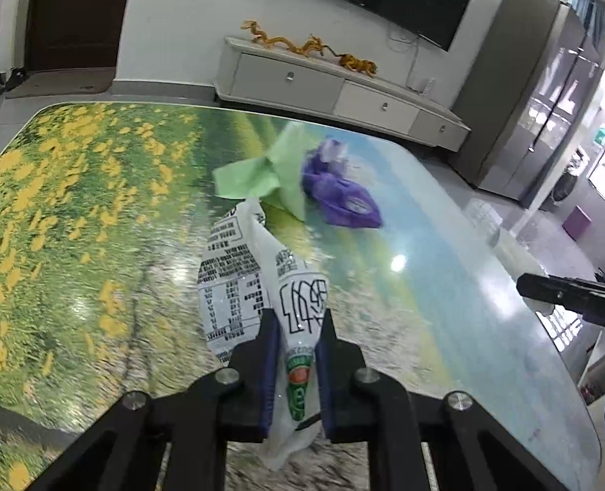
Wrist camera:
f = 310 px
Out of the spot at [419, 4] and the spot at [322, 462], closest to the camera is the spot at [322, 462].
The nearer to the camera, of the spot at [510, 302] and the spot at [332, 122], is the spot at [510, 302].
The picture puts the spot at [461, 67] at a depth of 1.9 metres.
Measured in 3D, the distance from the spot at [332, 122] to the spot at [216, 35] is 0.9 metres.
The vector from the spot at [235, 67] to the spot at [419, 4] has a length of 1.3 metres.
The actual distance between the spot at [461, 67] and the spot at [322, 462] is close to 2.7 metres.
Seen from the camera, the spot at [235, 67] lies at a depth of 1.3 metres.
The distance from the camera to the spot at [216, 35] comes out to 1.3 metres.
